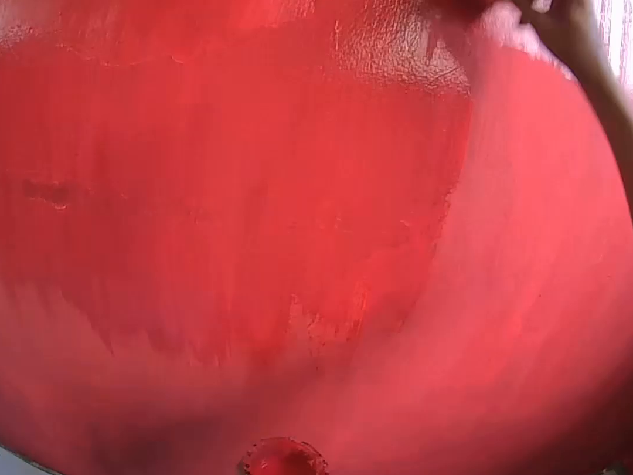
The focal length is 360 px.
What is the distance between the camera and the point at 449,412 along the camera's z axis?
0.518m

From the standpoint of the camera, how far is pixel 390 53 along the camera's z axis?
311 mm

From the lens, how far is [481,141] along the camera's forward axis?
34.6cm

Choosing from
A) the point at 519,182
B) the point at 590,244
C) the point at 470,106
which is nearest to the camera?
the point at 470,106

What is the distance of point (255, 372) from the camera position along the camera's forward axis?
45.6cm

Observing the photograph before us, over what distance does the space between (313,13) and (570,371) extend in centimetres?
69.7

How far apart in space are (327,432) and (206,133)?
1.528ft

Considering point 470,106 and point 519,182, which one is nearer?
point 470,106

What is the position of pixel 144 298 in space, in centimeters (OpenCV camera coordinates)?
(-21.4, 7.5, 40.7)

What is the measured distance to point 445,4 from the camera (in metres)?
0.286

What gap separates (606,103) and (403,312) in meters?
0.323

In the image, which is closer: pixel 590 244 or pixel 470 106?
pixel 470 106

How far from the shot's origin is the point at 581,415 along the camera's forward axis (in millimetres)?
580

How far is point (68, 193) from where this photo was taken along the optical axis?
0.351 metres

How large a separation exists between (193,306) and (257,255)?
0.350 ft

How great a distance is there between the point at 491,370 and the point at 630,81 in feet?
1.556

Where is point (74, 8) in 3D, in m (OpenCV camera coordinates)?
(-0.279, -0.247, 0.273)

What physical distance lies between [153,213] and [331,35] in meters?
0.260

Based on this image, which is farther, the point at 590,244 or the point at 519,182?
the point at 590,244

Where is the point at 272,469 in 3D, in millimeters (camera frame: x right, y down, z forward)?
(-63, 294, 389)

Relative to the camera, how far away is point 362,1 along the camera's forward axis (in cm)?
29.1

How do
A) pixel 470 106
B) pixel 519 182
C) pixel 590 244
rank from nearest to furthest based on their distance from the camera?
pixel 470 106 < pixel 519 182 < pixel 590 244

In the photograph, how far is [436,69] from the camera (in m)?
0.315
